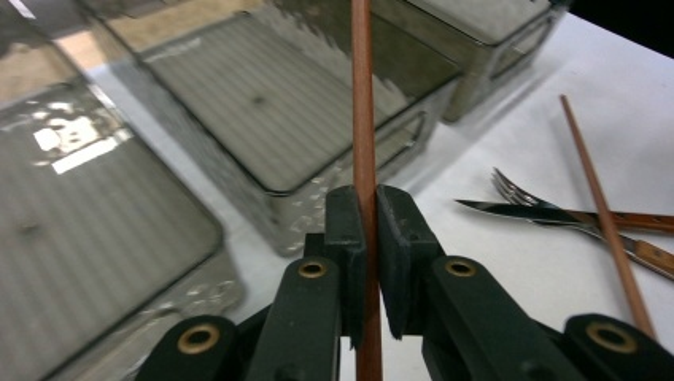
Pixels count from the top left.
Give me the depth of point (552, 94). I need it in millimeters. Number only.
330
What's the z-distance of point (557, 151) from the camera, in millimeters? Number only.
288
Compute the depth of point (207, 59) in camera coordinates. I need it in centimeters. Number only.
32.4
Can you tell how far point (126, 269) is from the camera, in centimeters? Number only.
20.7
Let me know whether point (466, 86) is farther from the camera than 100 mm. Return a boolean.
True
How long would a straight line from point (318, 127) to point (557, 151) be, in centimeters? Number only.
20.1
